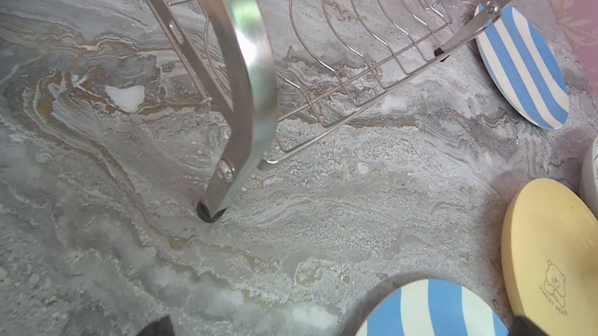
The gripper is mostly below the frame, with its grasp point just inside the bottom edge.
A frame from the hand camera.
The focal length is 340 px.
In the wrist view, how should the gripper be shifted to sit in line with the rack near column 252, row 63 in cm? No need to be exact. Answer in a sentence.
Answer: The offset is 3 cm left and 6 cm up.
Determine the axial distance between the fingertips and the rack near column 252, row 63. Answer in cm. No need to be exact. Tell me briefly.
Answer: Roughly 4 cm ahead of the tips.
